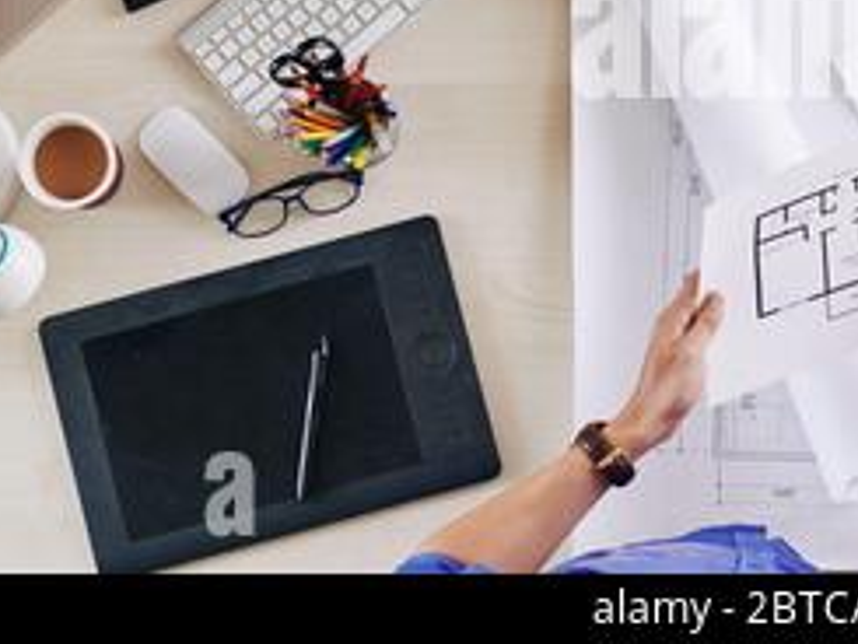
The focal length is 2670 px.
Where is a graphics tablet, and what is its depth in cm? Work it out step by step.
Pixel: (250, 400)
Edge pixels: (71, 453), (467, 344)
Size in the image = √((467 - 71)² + (453 - 344)²) = 411 px
True size ≈ 36.3 cm
Distance from the camera = focal length × true size / size in the image = 2670 × 36.3 / 411 = 235.8 cm
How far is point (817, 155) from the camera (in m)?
2.29
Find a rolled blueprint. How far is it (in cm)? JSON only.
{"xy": [705, 120], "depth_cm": 231.9}
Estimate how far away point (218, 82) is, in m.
2.39
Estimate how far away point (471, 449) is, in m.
2.34
